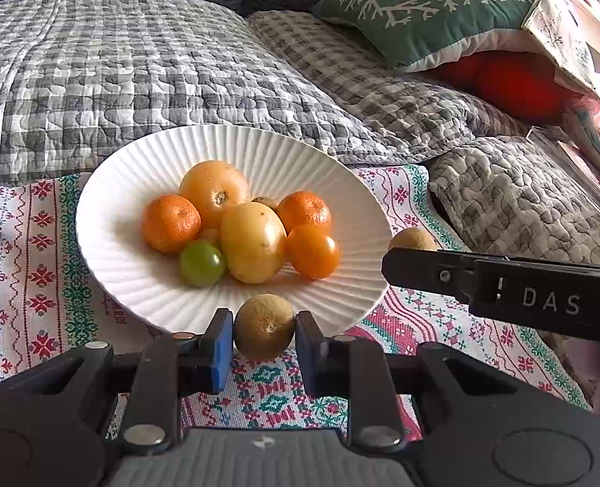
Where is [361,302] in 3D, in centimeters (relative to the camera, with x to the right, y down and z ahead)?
(3.6, 3.4, 22.8)

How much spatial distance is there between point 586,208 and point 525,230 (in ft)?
0.35

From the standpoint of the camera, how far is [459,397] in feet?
0.23

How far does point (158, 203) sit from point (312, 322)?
0.459ft

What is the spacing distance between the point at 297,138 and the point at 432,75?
0.938ft

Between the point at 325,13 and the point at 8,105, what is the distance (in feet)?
1.95

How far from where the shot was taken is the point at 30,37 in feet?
1.16

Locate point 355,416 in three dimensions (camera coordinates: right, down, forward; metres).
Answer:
(0.011, 0.032, 0.070)

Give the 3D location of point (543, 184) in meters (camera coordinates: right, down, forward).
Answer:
(0.257, -0.058, 0.360)

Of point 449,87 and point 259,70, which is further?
point 449,87

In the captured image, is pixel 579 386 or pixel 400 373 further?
pixel 579 386

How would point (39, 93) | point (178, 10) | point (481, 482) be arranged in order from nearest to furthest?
point (481, 482)
point (39, 93)
point (178, 10)

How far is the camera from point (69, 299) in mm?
210

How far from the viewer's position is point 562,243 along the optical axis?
0.31m

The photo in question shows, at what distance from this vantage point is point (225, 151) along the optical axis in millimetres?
317

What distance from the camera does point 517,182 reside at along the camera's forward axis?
0.35 m

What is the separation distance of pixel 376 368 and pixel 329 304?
0.467 ft

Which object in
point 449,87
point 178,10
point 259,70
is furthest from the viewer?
point 178,10

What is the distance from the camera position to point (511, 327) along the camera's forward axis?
0.29 m

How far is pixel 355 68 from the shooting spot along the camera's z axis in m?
0.51

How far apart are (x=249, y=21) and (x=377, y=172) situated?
52.0 cm

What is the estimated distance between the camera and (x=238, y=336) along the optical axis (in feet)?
0.48
